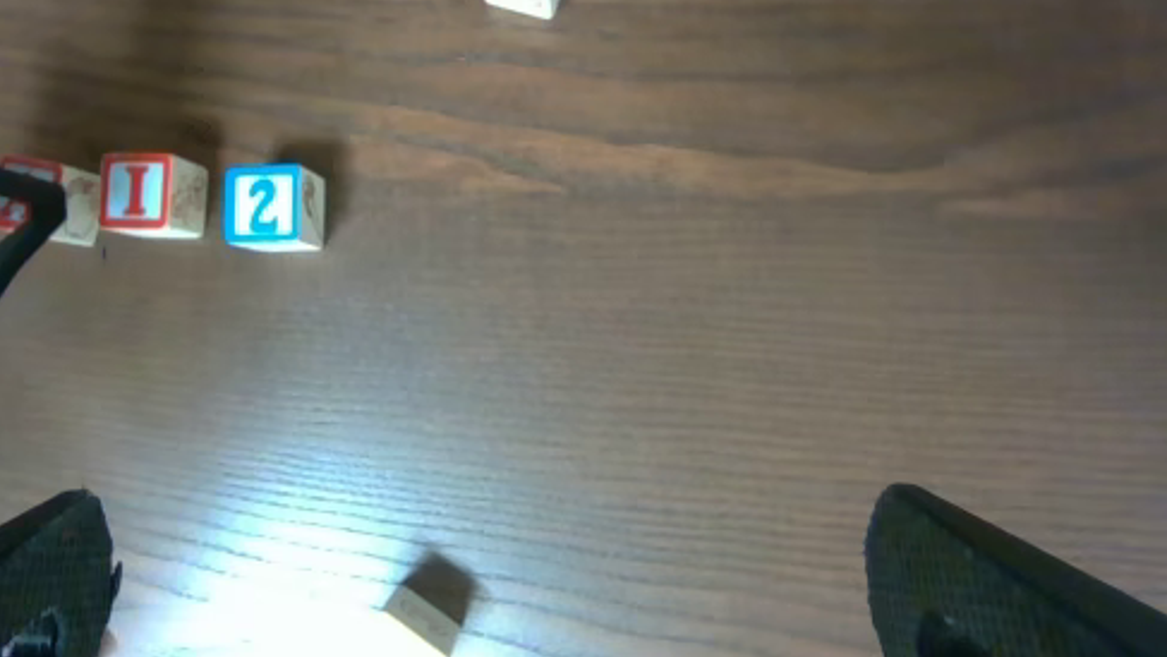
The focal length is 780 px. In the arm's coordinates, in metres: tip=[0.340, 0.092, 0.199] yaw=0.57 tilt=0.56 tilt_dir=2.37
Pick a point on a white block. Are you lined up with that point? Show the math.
White block: at (274, 195)
Spot straight below the gripper: (555, 417)
Gap right in the picture ≈ -0.104 m
Gap up in the picture ≈ 0.083 m
Picture right, in the arm's axes = (cos(yaw), sin(yaw)) = (cos(0.57), sin(0.57)) = (0.842, 0.540)
Picture up, in the arm's axes = (-sin(yaw), cos(yaw)) = (-0.540, 0.842)
Move = gap right · picture right + gap up · picture up = -0.104 · (0.842, 0.540) + 0.083 · (-0.540, 0.842) = (-0.132, 0.014) m
Target = tip + move = (0.340, 0.092) + (-0.132, 0.014) = (0.208, 0.106) m
Length of the move = √((-0.132)² + 0.014²) = 0.133 m
Lined up (within 0.02 m)? 0.133 ≥ 0.02, so no
